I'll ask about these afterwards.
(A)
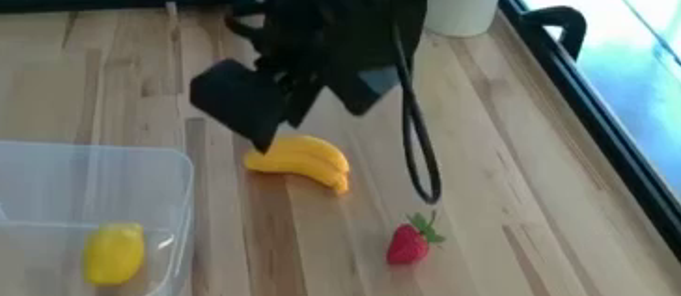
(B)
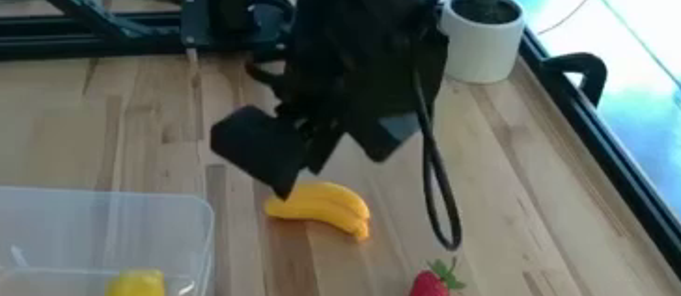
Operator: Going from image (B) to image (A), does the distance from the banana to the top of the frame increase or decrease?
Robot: Decrease
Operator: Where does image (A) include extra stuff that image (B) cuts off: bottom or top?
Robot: Bottom
